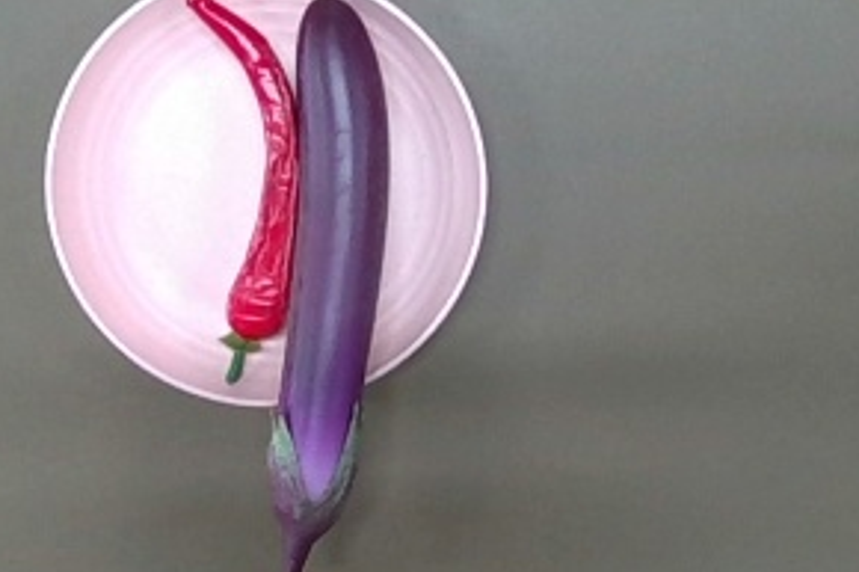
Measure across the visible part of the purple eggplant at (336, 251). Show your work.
Actual size ≈ 22.4 cm
Edge pixels: (322, 533), (349, 3)
Apparent size = √((349 − 322)² + (533 − 3)²) = 531 px
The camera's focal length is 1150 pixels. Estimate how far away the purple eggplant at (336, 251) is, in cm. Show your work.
Depth = focal length × actual size ÷ apparent size = 1150 × 22.4 ÷ 531 = 48.5 cm
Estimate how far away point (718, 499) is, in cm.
54.1
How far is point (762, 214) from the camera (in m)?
0.526
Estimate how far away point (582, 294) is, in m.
0.534
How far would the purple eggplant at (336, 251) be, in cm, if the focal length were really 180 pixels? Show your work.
Depth = focal length × actual size ÷ apparent size = 180 × 22.4 ÷ 531 = 7.6 cm
